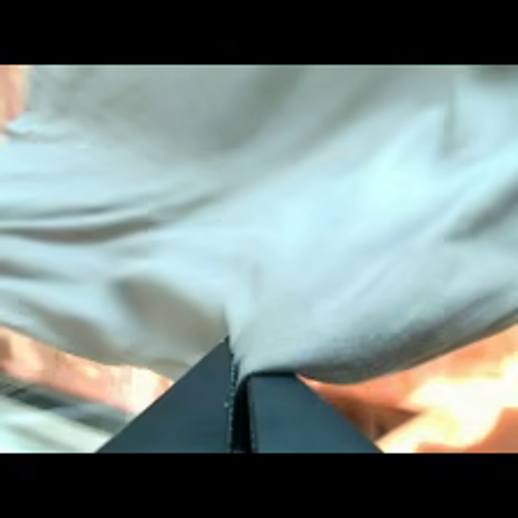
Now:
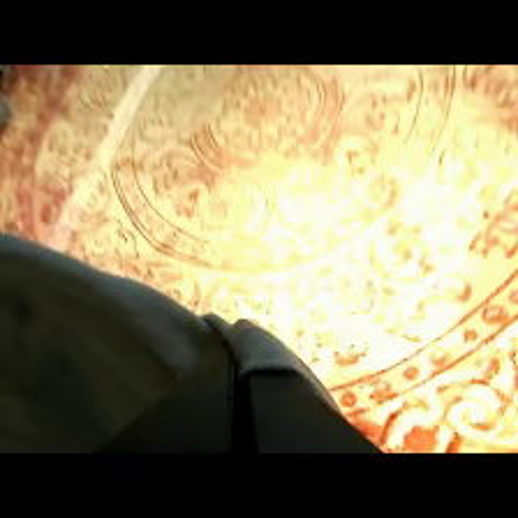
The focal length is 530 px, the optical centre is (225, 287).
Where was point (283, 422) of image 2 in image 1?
on the gripper
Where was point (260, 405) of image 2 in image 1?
on the gripper
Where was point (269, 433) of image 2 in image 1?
on the gripper
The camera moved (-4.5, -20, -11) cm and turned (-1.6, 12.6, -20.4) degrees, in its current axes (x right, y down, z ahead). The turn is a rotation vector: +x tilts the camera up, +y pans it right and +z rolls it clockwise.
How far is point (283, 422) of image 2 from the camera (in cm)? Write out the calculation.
Match in image 1: it moves with the camera, so can't triangulate
Depth ≈ 11.1 cm
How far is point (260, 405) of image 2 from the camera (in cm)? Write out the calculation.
Match in image 1: it moves with the camera, so can't triangulate
Depth ≈ 12.2 cm
